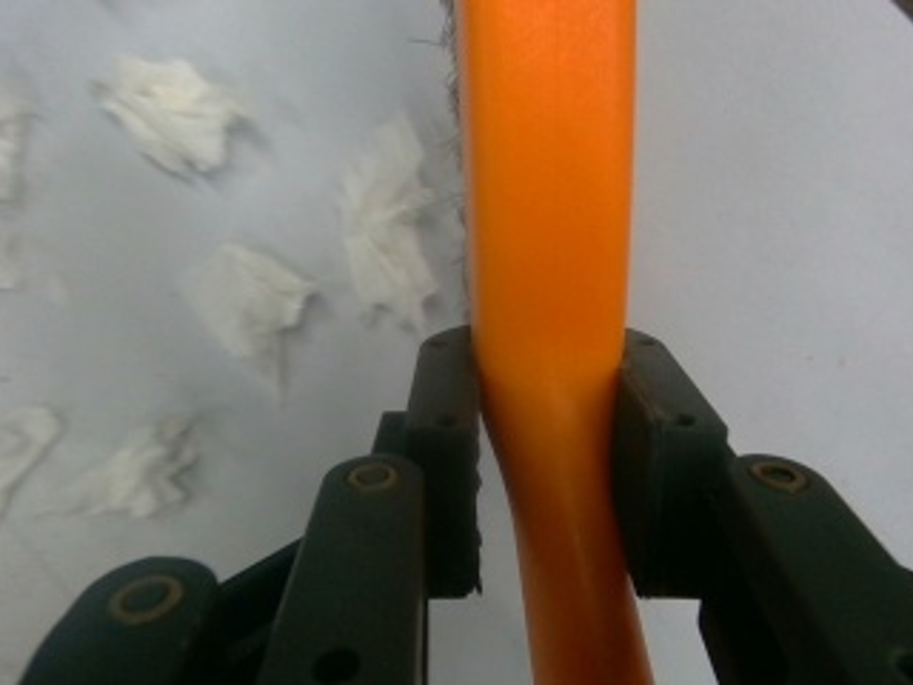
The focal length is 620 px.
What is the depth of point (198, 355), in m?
0.175
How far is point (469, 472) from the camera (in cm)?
7.8
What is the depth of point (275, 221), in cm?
17.6
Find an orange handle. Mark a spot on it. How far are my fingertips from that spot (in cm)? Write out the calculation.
Where the fingertips would meet: pixel (529, 389), depth ≈ 11.2 cm
Orange handle: pixel (543, 49), depth ≈ 8.0 cm
Ahead = object depth - fingertip depth = 8.0 - 11.2 = -3.2 cm
Right of the fingertips ≈ -0.1 cm
Down from the fingertips ≈ -4.6 cm
Straight-line distance = √(ahead² + right² + down²) = √((-3.2)² + (-0.1)² + (-4.6)²) = 5.6 cm
